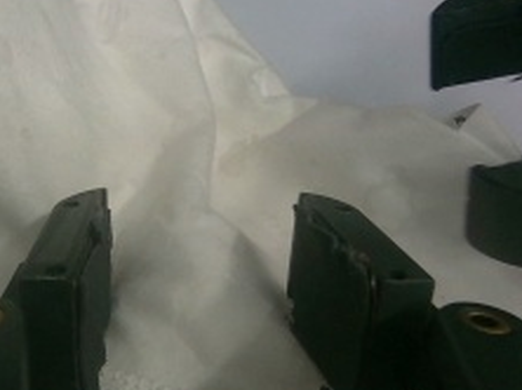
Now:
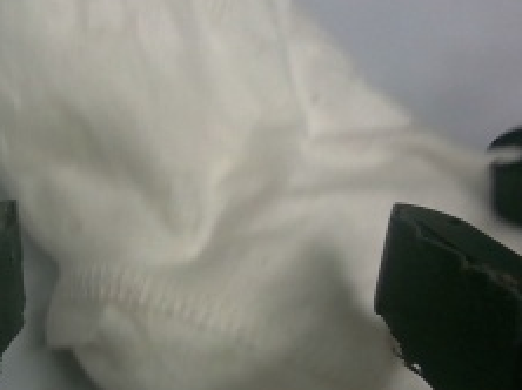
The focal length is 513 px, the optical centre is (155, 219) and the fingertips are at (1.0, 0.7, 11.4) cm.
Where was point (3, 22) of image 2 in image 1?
out of view
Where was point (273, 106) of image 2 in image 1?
[185, 116]
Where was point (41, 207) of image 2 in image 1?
out of view
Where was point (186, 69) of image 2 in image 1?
[73, 95]
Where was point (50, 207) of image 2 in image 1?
out of view
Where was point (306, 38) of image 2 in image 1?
[217, 34]
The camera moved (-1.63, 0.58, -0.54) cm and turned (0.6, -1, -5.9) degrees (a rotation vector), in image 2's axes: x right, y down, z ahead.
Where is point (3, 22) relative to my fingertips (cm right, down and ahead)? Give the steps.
Match in image 1: out of view, so can't triangulate
Depth ≈ 9.4 cm
Right of the camera = (x - centre x) × depth / focal length = (3 - 155) × 9.4 / 513 = -2.8 cm
Down from the camera = (y - centre y) × depth / focal length = (22 - 219) × 9.4 / 513 = -3.6 cm
Offset = (right, down, depth) - fingertips = (-2.8, -3.6, 9.4) - (1.0, 0.7, 11.4) = (-3.8, -4.3, -2.0) cm
Is that point where the fingertips would close? no
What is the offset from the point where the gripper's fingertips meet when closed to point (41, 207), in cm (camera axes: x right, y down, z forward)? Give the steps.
Match in image 1: out of view, so can't triangulate
Depth ≈ 10.2 cm
Right of the camera = (x - centre x) × depth / focal length = (41 - 155) × 10.2 / 513 = -2.3 cm
Down from the camera = (y - centre y) × depth / focal length = (207 - 219) × 10.2 / 513 = -0.2 cm
Offset = (right, down, depth) - fingertips = (-2.3, -0.2, 10.2) - (1.0, 0.7, 11.4) = (-3.3, -0.9, -1.2) cm
Is that point where the fingertips would close? maybe
